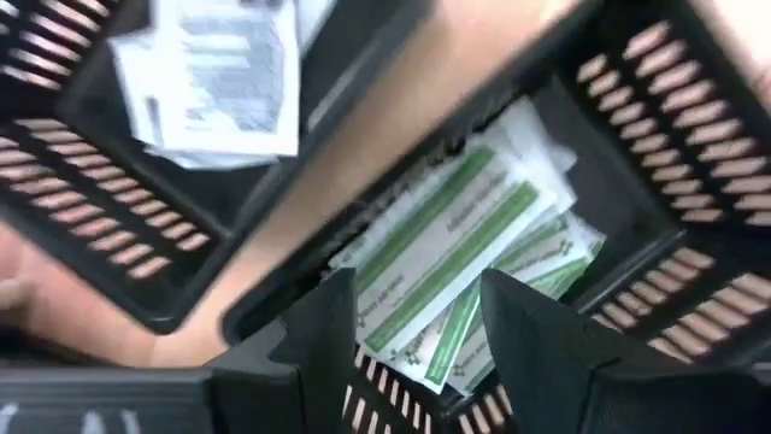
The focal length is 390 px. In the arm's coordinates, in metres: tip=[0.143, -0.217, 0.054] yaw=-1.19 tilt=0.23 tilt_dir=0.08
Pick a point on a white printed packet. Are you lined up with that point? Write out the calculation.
White printed packet: pixel (446, 240)
Spot straight below the gripper: (408, 257)
Offset right in the image ≈ 0.015 m
Offset up in the image ≈ 0.007 m
Image right, in the arm's axes = (cos(yaw), sin(yaw)) = (cos(-1.19), sin(-1.19)) = (0.372, -0.928)
Image up, in the arm's axes = (-sin(yaw), cos(yaw)) = (0.928, 0.372)
Move = offset right × image right + offset up × image up = 0.015 × (0.372, -0.928) + 0.007 × (0.928, 0.372) = (0.012, -0.011) m
Goal = tip + move = (0.143, -0.217) + (0.012, -0.011) = (0.155, -0.228) m
Distance to move = √(0.012² + (-0.011)²) = 0.016 m
Lined up (within 0.02 m)? 0.016 < 0.02, so yes
